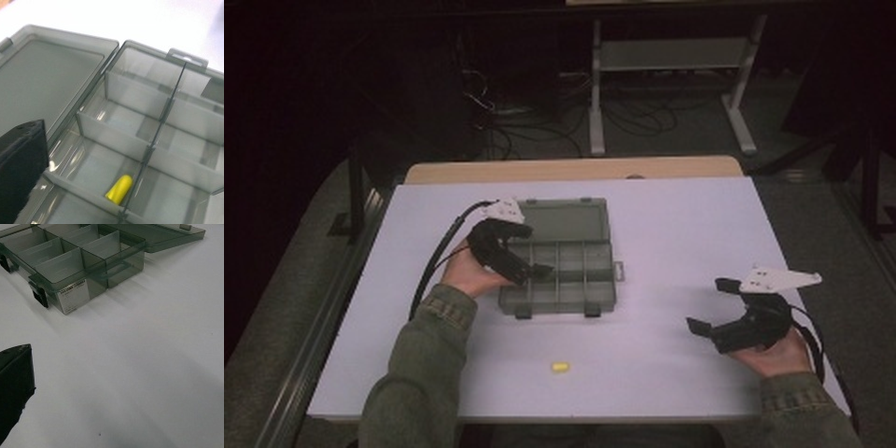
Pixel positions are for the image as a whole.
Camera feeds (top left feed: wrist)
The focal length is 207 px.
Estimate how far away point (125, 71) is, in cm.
24.5
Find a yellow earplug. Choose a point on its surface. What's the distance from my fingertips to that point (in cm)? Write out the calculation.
Where the fingertips would meet: pixel (146, 127), depth ~ 11.4 cm
Yellow earplug: pixel (119, 188), depth ~ 16.2 cm
Ahead = object depth - fingertip depth = 16.2 - 11.4 = 4.8 cm
Right of the fingertips ~ -1.7 cm
Down from the fingertips ~ 5.1 cm
Total distance = sqrt(ahead**2 + right**2 + down**2) = sqrt(4.8**2 + (-1.7)**2 + 5.1**2) = 7.2 cm
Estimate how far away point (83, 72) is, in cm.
23.7
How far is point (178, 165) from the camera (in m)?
0.159
